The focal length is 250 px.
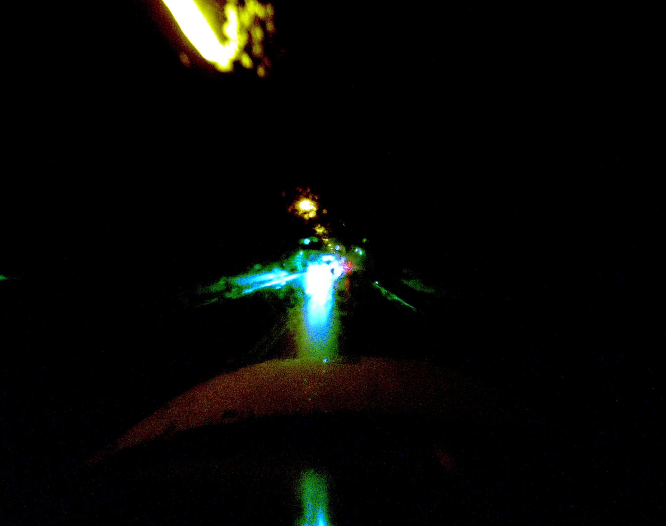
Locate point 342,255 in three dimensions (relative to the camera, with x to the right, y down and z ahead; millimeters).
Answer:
(557, -567, 26187)

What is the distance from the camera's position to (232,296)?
11753 millimetres

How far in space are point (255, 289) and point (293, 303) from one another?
6.94 metres

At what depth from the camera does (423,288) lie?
10346 mm

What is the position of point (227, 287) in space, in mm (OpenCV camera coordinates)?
(-6423, 1511, 14485)

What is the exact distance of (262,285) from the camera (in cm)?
1622

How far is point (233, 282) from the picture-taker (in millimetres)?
15459

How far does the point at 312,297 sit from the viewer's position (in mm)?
10876

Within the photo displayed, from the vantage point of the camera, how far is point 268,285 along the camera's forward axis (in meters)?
17.6

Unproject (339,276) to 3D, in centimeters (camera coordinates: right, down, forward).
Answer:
(21, 160, 2609)

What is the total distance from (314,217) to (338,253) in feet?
23.1

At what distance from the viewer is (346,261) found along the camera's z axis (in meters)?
26.1

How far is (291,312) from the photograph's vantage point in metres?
7.56

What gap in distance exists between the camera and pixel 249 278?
60.0 ft
